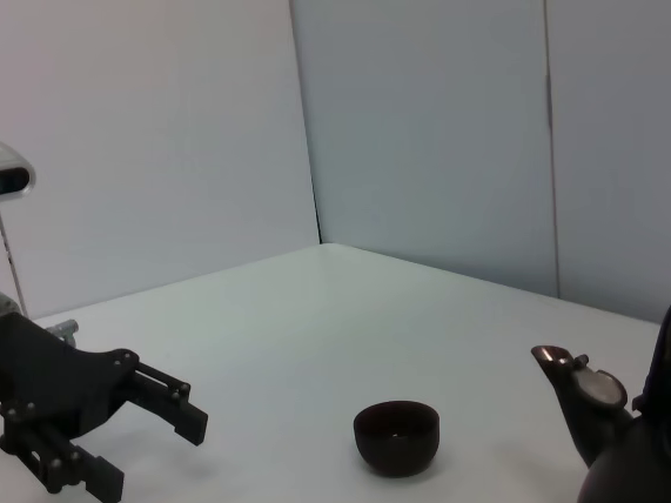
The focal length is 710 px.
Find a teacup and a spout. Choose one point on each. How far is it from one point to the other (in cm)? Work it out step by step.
Teacup: pixel (397, 438), depth ~ 40.5 cm
Spout: pixel (571, 379), depth ~ 33.9 cm
Difference in the image plane ~ 8.5 cm
Depth difference = 40.5 - 33.9 = 6.6 cm
Total distance = sqrt(difference in the image plane**2 + depth difference**2) = sqrt(8.5**2 + 6.6**2) = 10.8 cm
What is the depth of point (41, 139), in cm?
81.2
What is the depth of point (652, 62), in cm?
54.1
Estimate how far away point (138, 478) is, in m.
0.454
